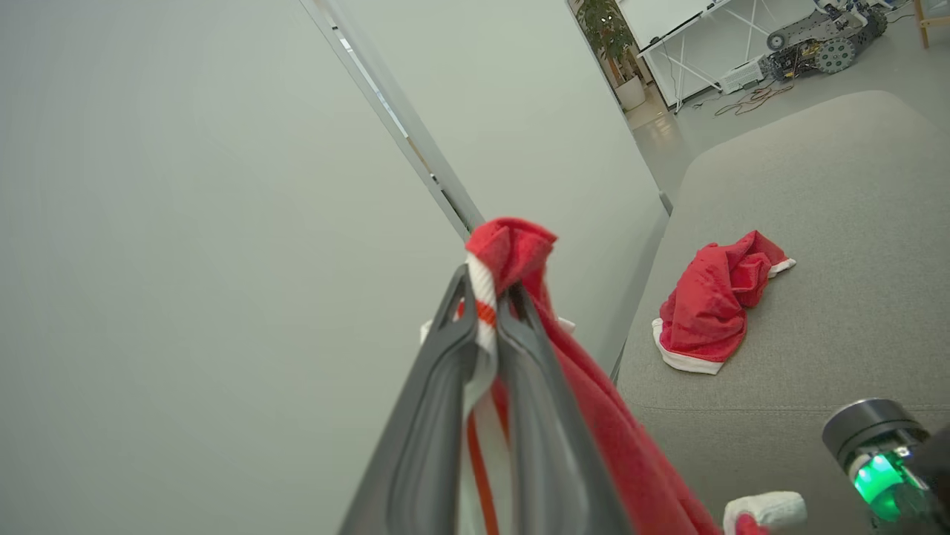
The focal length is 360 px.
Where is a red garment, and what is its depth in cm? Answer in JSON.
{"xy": [724, 281], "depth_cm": 48.2}
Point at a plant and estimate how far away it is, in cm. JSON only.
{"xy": [602, 21], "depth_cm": 383.6}
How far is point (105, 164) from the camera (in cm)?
39.4
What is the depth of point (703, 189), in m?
0.954
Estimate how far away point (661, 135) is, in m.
3.561
